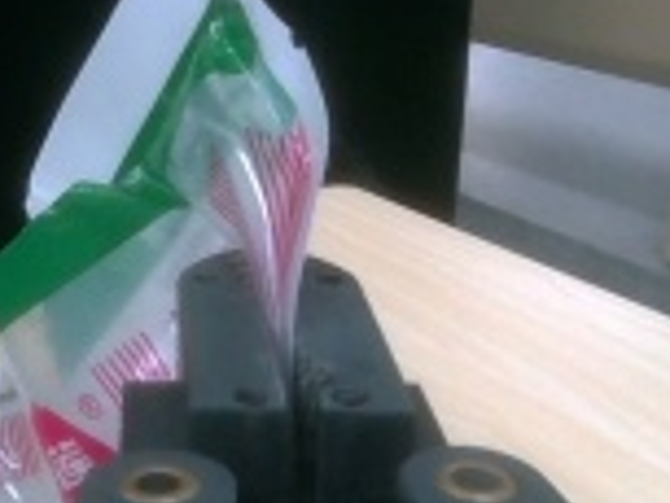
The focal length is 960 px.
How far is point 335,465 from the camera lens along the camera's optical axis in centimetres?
8.1

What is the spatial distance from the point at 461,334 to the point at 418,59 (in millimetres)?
964

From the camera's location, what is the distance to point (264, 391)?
83mm

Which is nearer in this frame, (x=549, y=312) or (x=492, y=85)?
(x=549, y=312)

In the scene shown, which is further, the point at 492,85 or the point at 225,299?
the point at 492,85

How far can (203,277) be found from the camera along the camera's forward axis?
111 mm

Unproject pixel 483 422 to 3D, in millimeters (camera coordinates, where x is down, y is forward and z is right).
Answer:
(85, 494, 72)

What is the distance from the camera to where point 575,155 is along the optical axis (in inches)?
93.87

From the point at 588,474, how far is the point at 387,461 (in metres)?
0.41

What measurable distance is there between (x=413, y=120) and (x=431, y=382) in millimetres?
1031

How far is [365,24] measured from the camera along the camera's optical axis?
4.714 feet

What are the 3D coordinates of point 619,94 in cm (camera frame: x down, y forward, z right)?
(-41.4, 266.7, 72.9)

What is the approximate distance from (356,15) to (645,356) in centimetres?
98.0

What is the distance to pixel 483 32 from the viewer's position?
2040mm

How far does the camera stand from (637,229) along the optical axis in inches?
80.89

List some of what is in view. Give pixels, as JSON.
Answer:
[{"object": "plastic film", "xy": [120, 308]}]

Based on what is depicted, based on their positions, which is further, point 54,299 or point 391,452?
point 54,299

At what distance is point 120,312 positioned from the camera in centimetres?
13.0
